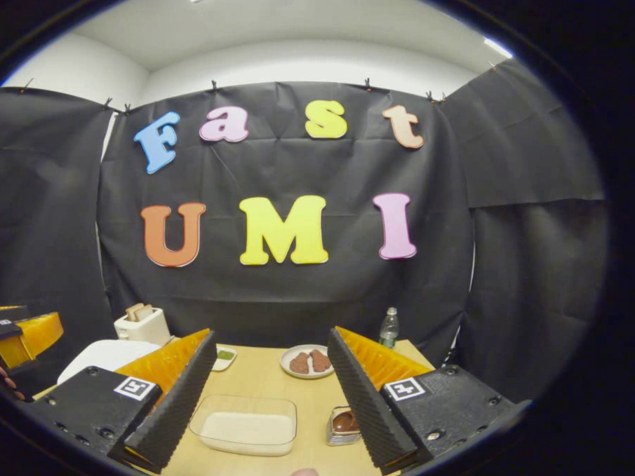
What's the depth of the spot at pixel column 304, row 231 in this frame?
A: 1381 mm
B: 2064 mm
C: 925 mm
D: 619 mm
C

What's the depth of the spot at pixel column 162, row 167 in this frame?
A: 241 mm
B: 794 mm
C: 358 mm
D: 533 mm
B

What's the depth of the spot at pixel column 443, row 359 in this frame?
A: 921 mm
B: 1305 mm
C: 650 mm
A

What's the depth of the spot at pixel column 171, row 182 in this frame?
A: 814 mm
B: 444 mm
A

